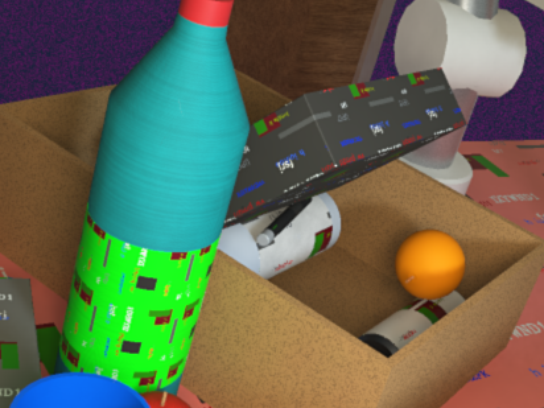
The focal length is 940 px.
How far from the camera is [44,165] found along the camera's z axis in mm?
766

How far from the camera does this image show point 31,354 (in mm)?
665

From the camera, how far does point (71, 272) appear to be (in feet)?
2.553

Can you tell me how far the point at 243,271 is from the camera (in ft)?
2.191

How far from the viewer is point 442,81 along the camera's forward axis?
0.819 metres

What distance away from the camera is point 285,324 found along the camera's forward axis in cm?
65.5

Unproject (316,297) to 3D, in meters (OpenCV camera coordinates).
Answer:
(0.042, 0.088, 0.881)

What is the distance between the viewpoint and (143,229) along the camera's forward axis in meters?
0.590

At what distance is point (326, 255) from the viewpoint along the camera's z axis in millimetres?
955

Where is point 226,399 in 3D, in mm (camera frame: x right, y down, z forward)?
(-33, 146, 708)

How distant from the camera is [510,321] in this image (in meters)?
0.849

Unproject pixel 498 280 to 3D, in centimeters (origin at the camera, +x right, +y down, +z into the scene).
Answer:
(18.5, 6.3, 75.1)
